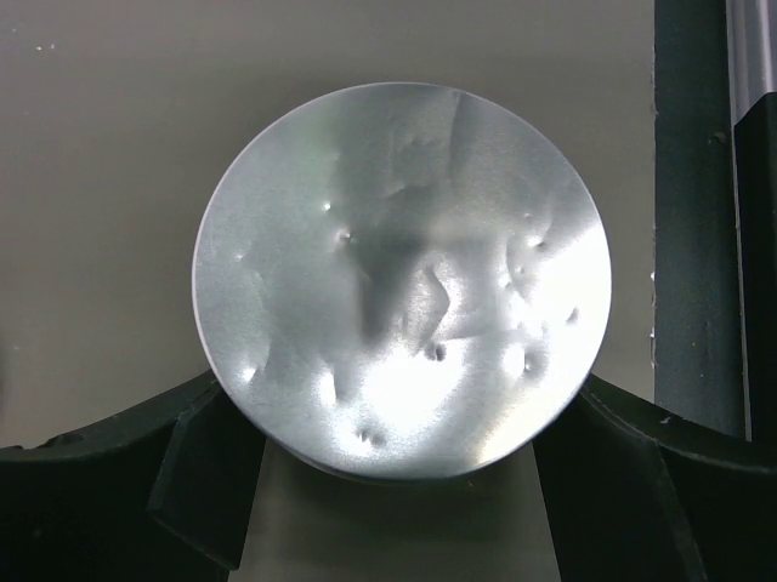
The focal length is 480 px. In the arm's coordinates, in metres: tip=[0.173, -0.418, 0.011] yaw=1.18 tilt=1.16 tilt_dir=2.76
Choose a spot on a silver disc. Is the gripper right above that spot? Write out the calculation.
Silver disc: at (401, 275)
Where the gripper would land: (397, 352)
Gap right in the image ≈ 0.003 m
Gap up in the image ≈ 0.006 m
Image right, in the arm's axes = (cos(yaw), sin(yaw)) = (cos(1.18), sin(1.18)) = (0.381, 0.925)
Image up, in the arm's axes = (-sin(yaw), cos(yaw)) = (-0.925, 0.381)
Move = gap right × image right + gap up × image up = 0.003 × (0.381, 0.925) + 0.006 × (-0.925, 0.381) = (-0.004, 0.005) m
New position = tip + move = (0.173, -0.418) + (-0.004, 0.005) = (0.169, -0.413) m
Distance to move = √((-0.004)² + 0.005²) = 0.006 m
Lined up (within 0.02 m)? 0.006 < 0.02, so yes
